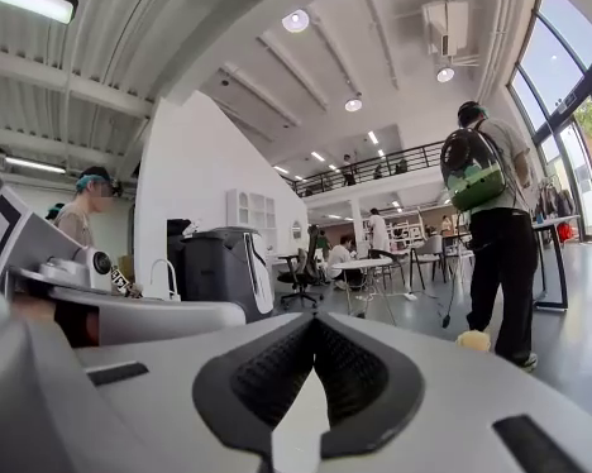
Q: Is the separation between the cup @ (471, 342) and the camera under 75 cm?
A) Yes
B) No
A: A
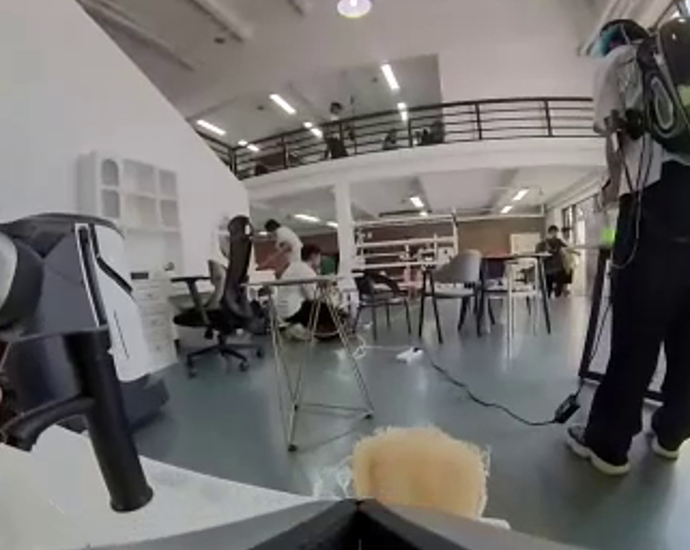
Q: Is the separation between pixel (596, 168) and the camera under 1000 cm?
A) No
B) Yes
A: B
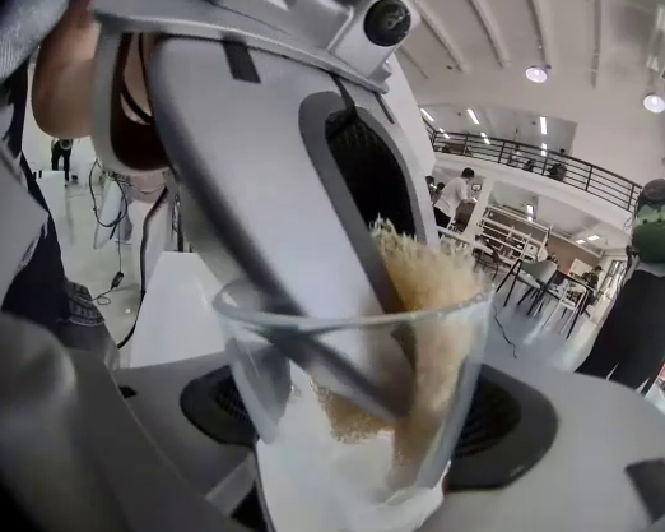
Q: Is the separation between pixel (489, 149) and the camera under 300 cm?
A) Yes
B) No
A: B
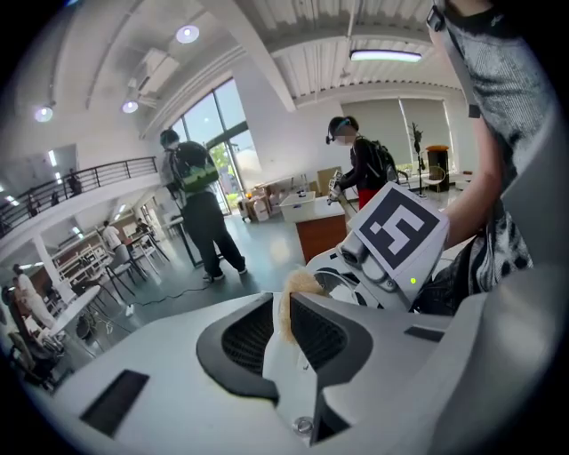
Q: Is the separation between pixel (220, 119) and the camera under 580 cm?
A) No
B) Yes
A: B
